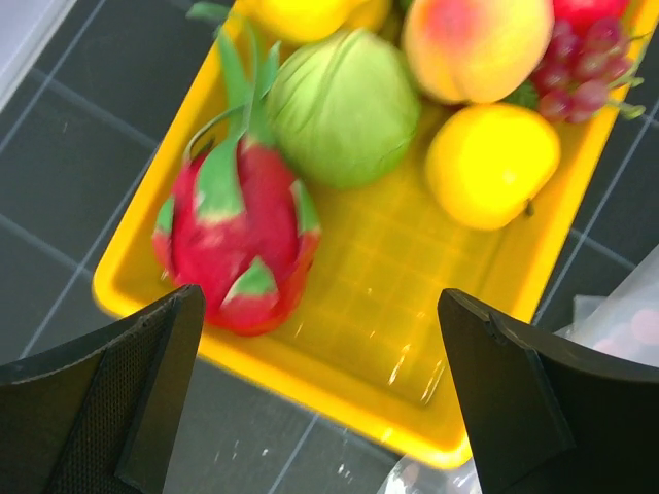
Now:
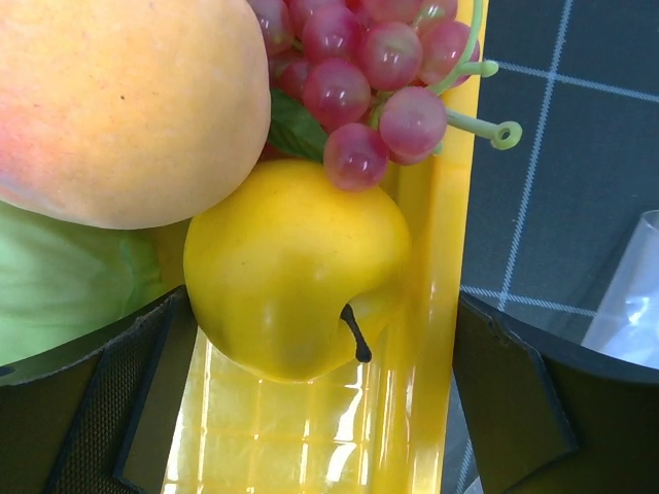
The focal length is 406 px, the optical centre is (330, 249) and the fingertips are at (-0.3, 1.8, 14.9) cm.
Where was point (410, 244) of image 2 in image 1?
[559, 161]
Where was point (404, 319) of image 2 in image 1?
[545, 206]
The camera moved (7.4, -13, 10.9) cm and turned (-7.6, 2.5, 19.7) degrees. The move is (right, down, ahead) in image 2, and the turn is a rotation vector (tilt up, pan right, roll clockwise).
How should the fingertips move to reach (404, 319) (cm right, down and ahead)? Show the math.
Same point in image 1: (545, 206)
Lens distortion: small
Without the rotation = (545, 206) rotated by (7.6, -2.5, -19.7) degrees = (494, 84)
Parallax in y = 84 − 319 = -235 px
Pixels from centre = 84 − 249 = -165 px
Depth = (focal length × move down − pixels from centre × move ahead) ÷ parallax = (406 × (-13) − (-165) × 10.9) ÷ (-235) = (-5278 − (-1798.5)) ÷ (-235) = -3479.5 ÷ (-235) = 14.8 cm
Right of the camera = (x − centre x) × depth ÷ focal length = (404 − 330) × 14.8 ÷ 406 = 2.7 cm
Down from the camera = (y − centre y) × depth ÷ focal length = (319 − 249) × 14.8 ÷ 406 = 2.6 cm
Offset = (right, down, depth) − fingertips = (2.7, 2.6, 14.8) − (-0.3, 1.8, 14.9) = (3.0, 0.8, -0.1) cm
Would closing now pinch that exact spot? maybe
